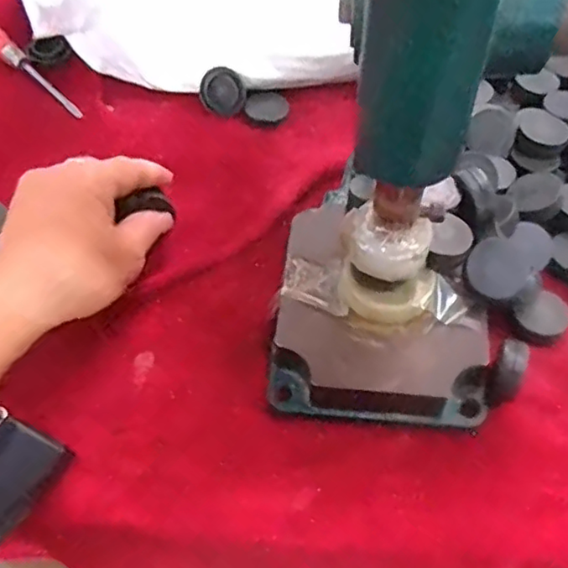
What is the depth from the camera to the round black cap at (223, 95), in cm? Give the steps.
Edges: (223, 66), (223, 117)
Real span across the view ≈ 3.7 cm
Span in pixels = 117 - 66 = 51 px
Focal length ≈ 600 px
Distance from the camera = focal length * real span / span in pixels = 600 * 3.7 / 51 = 43.5 cm
